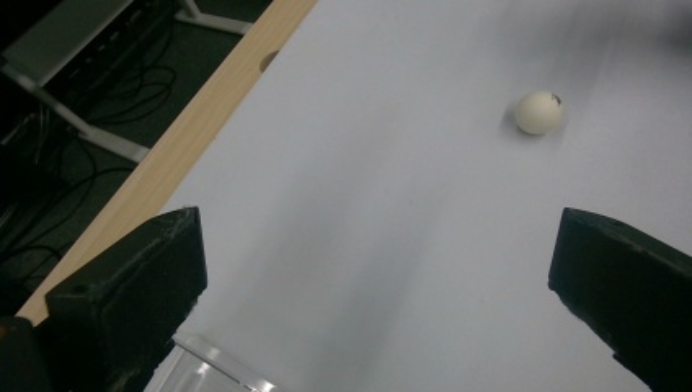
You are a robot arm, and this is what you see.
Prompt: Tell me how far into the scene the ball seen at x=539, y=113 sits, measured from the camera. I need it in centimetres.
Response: around 31.8 centimetres

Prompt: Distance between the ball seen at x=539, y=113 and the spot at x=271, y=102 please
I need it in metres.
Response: around 0.296 metres

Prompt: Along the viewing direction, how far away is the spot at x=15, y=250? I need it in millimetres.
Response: around 1327 millimetres

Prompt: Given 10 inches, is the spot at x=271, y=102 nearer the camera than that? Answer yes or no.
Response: no

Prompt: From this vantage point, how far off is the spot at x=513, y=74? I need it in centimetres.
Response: around 38.7 centimetres

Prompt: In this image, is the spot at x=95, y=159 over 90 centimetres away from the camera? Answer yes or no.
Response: yes

